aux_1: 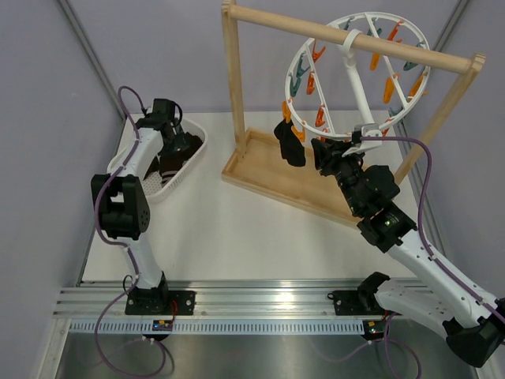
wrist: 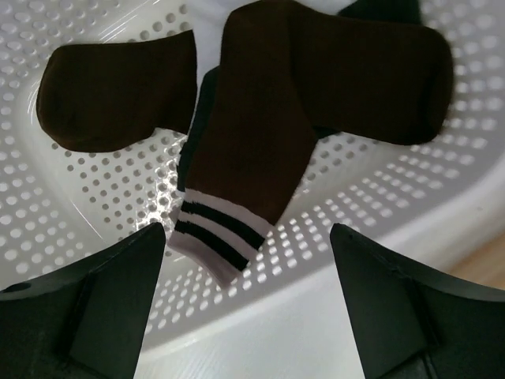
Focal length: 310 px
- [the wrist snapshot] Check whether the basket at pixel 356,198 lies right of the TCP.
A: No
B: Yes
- B
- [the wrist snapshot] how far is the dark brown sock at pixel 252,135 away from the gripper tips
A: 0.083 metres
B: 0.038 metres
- A
